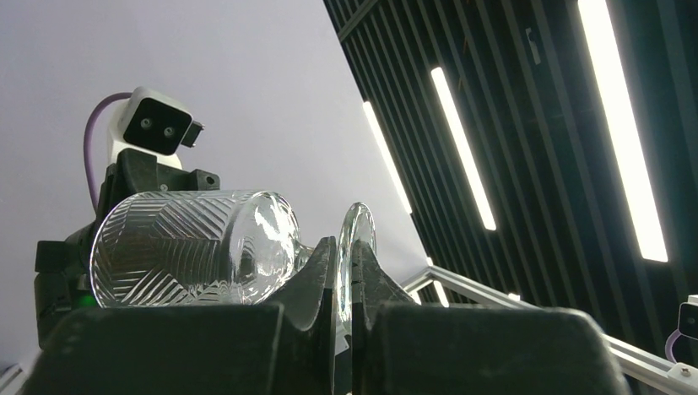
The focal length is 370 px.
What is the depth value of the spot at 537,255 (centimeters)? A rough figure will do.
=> 230 cm
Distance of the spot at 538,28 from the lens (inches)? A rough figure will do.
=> 62 in
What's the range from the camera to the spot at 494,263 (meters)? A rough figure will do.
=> 2.76 m
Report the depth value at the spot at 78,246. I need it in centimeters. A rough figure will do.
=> 30 cm
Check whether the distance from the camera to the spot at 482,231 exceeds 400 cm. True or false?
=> false
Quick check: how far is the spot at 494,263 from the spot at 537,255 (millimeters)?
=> 494 mm
